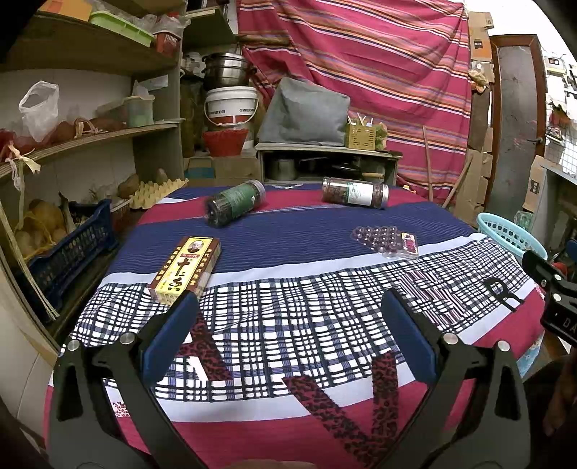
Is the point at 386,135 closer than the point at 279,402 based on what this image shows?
No

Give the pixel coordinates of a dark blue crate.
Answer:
(65, 253)

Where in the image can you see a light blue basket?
(506,234)

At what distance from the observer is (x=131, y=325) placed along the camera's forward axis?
0.603ft

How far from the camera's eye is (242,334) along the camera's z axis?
195 millimetres

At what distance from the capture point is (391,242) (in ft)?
1.08

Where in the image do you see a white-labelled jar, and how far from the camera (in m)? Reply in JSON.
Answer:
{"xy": [355, 192], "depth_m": 0.466}

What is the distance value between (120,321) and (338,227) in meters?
0.37

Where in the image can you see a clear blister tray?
(383, 241)

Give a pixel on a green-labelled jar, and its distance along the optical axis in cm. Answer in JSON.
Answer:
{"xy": [235, 202], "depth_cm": 39.6}

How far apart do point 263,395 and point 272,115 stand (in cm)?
125.6

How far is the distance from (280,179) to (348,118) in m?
0.50

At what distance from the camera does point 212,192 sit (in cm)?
51.6

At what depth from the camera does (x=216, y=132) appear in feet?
3.05

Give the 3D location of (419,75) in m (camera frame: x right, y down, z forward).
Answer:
(0.972, -1.142, 1.139)

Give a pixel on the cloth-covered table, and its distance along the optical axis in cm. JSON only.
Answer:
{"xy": [288, 231], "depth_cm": 38.0}

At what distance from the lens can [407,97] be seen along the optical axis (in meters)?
1.24

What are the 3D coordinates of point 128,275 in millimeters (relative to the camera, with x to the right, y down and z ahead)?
(-223, 64, 249)

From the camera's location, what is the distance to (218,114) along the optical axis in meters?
1.06

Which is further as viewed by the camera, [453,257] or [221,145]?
[221,145]

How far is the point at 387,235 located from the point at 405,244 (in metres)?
0.04

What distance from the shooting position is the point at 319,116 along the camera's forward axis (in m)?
1.04

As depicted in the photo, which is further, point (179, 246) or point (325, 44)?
point (325, 44)
